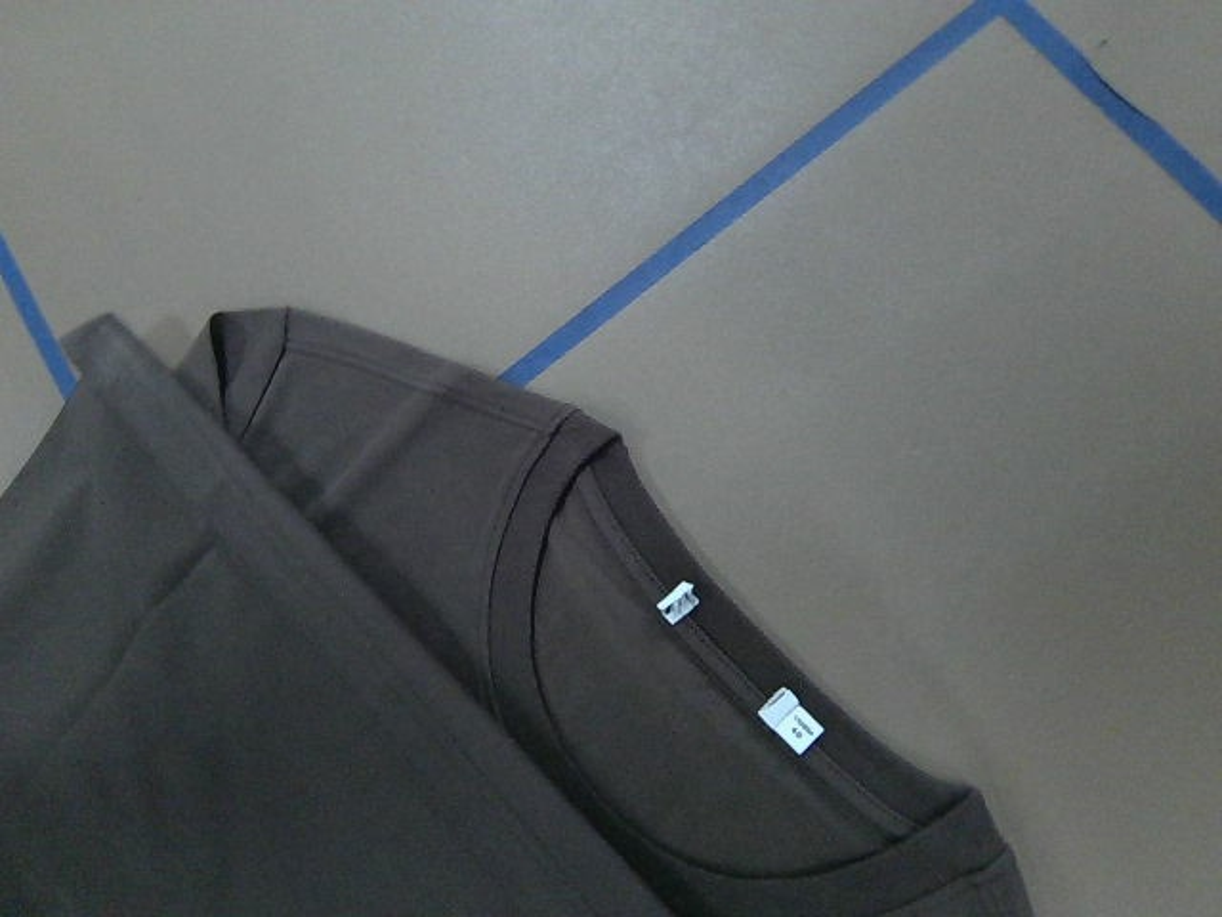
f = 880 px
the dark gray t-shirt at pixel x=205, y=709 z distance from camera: 14 in
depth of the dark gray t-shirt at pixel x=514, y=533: 13 in
